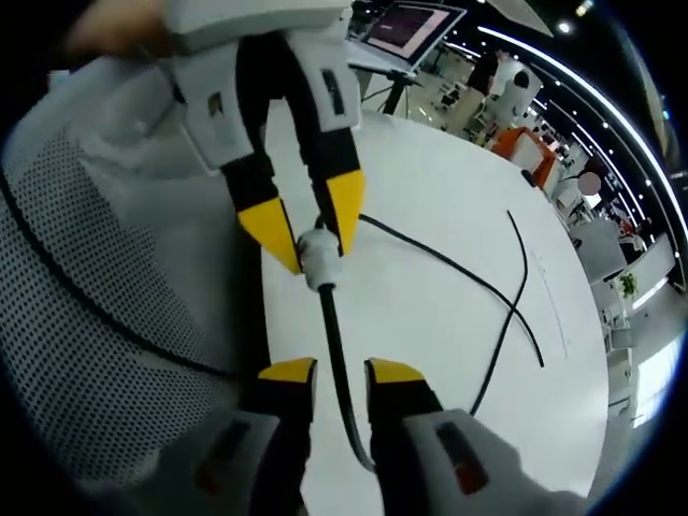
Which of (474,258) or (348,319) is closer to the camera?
(348,319)

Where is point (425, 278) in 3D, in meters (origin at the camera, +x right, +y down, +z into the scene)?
(0.102, 0.024, 0.272)

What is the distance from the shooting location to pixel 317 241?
118 millimetres

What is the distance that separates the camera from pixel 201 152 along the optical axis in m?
0.08

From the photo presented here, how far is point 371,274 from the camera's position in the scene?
0.25 metres

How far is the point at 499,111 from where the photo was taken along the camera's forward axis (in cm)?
242.1

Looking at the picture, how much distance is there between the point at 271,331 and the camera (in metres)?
0.19

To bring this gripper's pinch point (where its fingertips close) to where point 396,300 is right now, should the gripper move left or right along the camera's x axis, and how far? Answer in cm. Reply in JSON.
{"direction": "right", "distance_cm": 5.4}

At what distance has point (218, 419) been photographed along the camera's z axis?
0.05m

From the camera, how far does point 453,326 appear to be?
0.812 feet

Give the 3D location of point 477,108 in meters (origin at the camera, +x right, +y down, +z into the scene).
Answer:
(2.099, -2.385, 2.502)

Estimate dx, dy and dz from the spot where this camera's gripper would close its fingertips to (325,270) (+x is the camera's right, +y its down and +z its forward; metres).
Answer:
(-0.013, -0.056, -0.013)

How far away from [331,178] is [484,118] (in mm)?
4010

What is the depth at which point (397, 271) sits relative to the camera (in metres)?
0.27

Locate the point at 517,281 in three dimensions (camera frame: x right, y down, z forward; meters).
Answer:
(0.325, 0.040, 0.333)

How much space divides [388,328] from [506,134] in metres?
2.41

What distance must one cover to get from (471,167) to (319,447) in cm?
67.5

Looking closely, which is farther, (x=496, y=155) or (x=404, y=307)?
(x=496, y=155)

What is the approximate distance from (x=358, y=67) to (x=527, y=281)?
55.5cm

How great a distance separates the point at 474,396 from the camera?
0.673 ft

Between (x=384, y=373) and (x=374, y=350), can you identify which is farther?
(x=374, y=350)

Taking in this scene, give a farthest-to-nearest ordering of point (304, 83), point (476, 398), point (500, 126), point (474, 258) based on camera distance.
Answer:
point (500, 126) > point (474, 258) > point (476, 398) > point (304, 83)

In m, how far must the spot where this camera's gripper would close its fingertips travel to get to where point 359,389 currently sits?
0.09

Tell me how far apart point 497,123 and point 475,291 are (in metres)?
3.83

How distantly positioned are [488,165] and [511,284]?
19.04 inches

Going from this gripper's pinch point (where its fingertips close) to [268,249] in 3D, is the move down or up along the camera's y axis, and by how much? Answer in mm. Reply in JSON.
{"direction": "up", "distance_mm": 67}

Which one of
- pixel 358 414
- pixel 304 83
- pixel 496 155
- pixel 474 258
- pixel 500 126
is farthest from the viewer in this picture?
pixel 500 126
